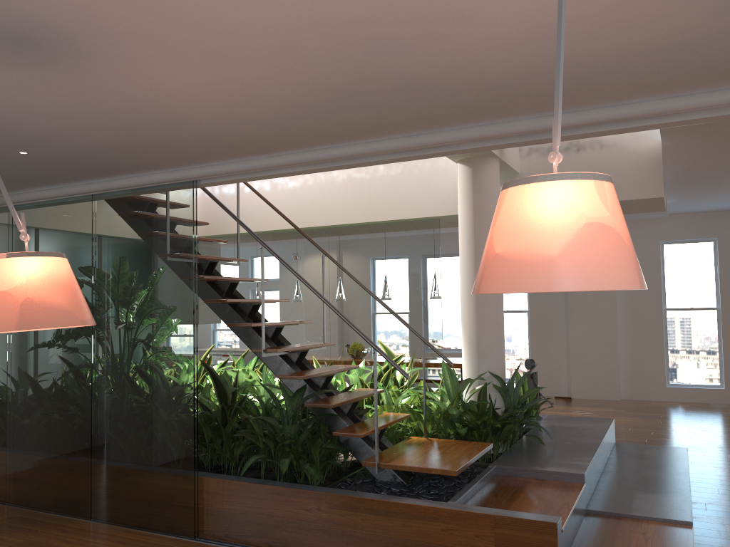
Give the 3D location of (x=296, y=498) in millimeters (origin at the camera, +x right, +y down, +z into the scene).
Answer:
(-401, 1326, 3728)

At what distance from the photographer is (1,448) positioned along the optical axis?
16.0ft

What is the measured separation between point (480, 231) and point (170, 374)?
2.44 m

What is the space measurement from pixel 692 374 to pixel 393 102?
809 centimetres

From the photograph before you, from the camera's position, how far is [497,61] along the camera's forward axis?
7.70 ft

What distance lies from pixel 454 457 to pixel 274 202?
3682 millimetres

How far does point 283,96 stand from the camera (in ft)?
8.83

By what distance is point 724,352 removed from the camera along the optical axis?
886 cm

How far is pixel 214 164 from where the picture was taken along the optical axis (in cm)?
390

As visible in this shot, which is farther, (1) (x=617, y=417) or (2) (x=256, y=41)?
(1) (x=617, y=417)

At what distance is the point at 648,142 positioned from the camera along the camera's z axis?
5.04 meters

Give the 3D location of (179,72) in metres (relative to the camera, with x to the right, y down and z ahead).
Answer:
(-0.70, -0.76, 2.40)

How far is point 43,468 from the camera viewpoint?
460cm

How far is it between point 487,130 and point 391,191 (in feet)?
9.55

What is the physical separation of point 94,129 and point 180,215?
41.9 inches

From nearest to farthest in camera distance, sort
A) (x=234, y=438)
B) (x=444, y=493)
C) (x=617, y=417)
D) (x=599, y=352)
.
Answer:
(x=444, y=493)
(x=234, y=438)
(x=617, y=417)
(x=599, y=352)

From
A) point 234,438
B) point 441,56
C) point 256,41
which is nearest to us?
point 256,41

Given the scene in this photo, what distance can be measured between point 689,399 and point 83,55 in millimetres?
9195

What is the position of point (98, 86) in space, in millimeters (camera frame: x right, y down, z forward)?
(-1069, -749, 2531)

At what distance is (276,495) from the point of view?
3793mm

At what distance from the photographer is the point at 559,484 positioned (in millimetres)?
3959

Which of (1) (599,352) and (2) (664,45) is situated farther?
(1) (599,352)

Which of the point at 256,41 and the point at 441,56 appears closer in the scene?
the point at 256,41
